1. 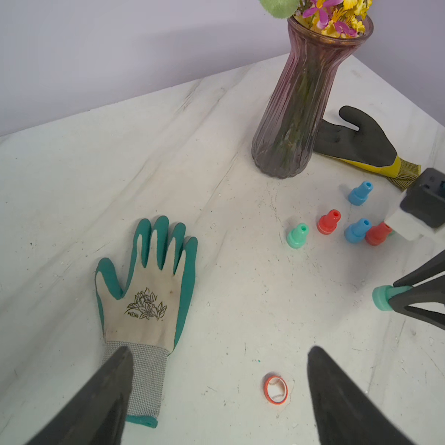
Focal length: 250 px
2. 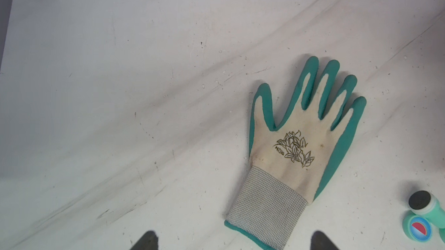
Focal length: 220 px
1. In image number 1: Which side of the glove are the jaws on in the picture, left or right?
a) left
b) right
b
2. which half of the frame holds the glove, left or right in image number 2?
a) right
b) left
a
